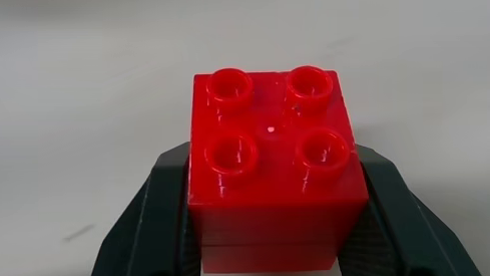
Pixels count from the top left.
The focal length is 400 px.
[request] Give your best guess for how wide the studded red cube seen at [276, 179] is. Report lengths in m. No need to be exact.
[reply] 0.03 metres.
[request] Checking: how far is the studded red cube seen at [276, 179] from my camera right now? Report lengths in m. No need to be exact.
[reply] 0.07 metres.
